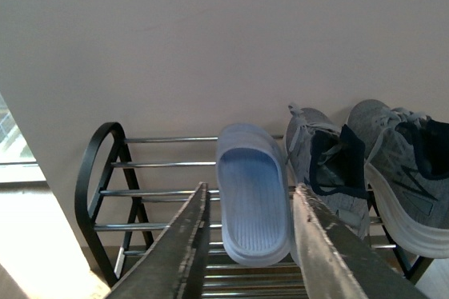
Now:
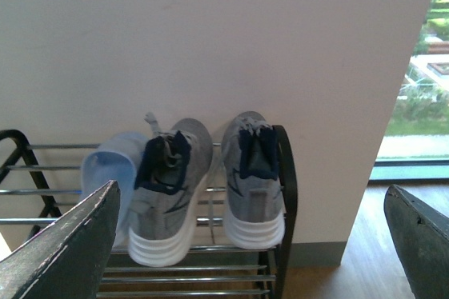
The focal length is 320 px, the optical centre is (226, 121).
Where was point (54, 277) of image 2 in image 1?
on the gripper
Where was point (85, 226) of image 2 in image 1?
on the gripper
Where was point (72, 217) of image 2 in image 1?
on the gripper
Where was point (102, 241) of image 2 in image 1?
on the gripper
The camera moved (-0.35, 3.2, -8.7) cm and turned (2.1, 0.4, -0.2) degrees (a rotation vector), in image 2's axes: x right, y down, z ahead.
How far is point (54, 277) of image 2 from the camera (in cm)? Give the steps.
Match in image 1: it moves with the camera, so can't triangulate
Depth ≈ 6.8 cm
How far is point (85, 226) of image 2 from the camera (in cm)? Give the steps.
Match in image 1: it moves with the camera, so can't triangulate
Depth ≈ 7.7 cm
